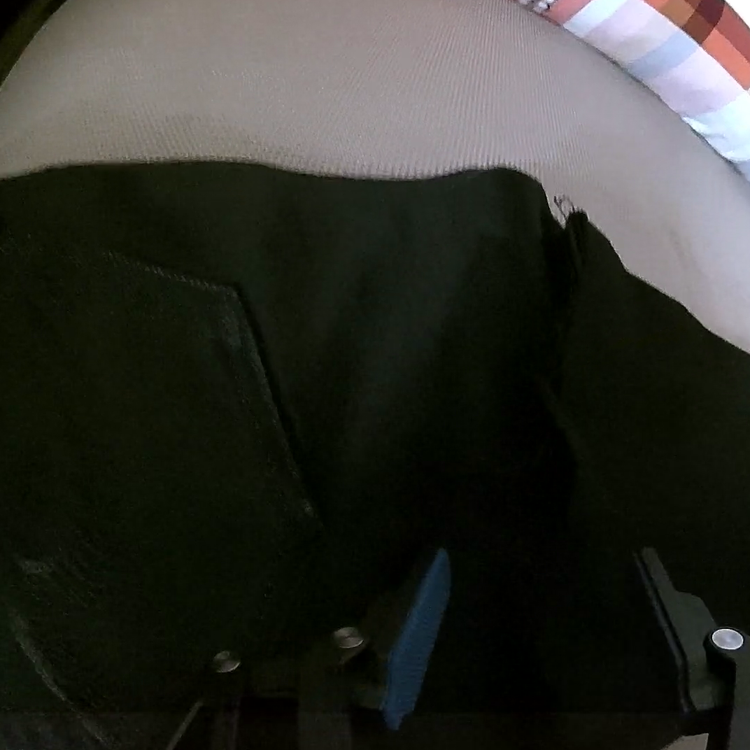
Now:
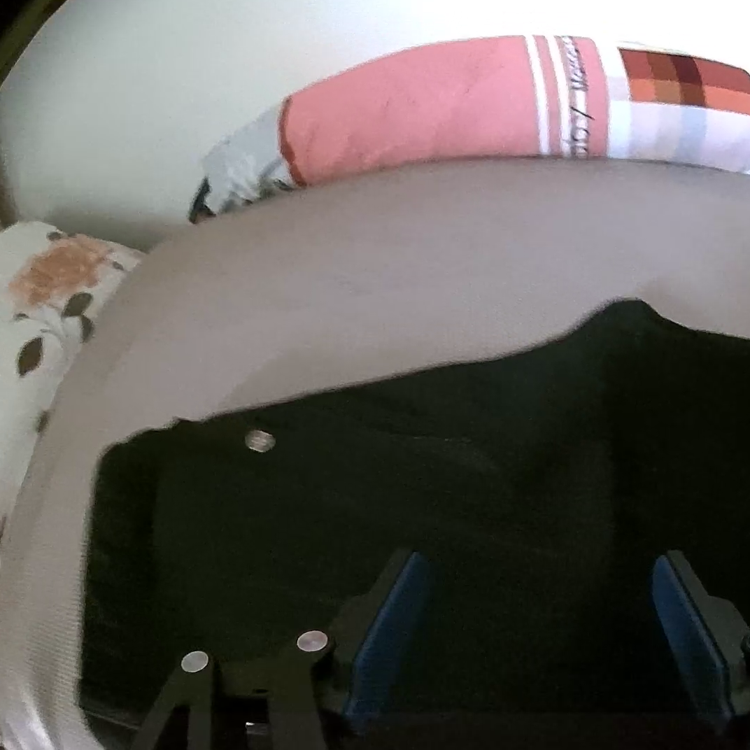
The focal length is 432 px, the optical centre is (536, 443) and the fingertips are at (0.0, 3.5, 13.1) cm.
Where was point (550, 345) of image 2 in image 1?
[406, 186]
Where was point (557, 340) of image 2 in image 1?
[418, 181]
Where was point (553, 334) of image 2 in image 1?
[417, 171]
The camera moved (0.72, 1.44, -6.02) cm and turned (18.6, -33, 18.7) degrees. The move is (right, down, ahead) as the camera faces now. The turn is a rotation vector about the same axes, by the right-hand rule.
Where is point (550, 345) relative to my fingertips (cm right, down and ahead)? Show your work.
In image 1: (406, 186)
Lens distortion: too large to triangulate
Depth ≈ 21.9 cm
Right of the camera = (x - centre x) × depth / focal length = (550 - 536) × 21.9 / 432 = 0.7 cm
Down from the camera = (y - centre y) × depth / focal length = (345 - 443) × 21.9 / 432 = -5.0 cm
From the fingertips = (right, down, depth) - fingertips = (0.7, -5.0, 21.9) - (0.0, 3.5, 13.1) = (0.7, -8.5, 8.8) cm
Is that point where the fingertips would close? no
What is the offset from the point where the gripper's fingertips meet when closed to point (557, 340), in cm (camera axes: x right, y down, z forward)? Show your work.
In image 1: (418, 181)
Lens distortion: too large to triangulate
Depth ≈ 22.1 cm
Right of the camera = (x - centre x) × depth / focal length = (557 - 536) × 22.1 / 432 = 1.1 cm
Down from the camera = (y - centre y) × depth / focal length = (340 - 443) × 22.1 / 432 = -5.3 cm
From the fingertips = (right, down, depth) - fingertips = (1.1, -5.3, 22.1) - (0.0, 3.5, 13.1) = (1.1, -8.8, 9.0) cm
Is that point where the fingertips would close? no
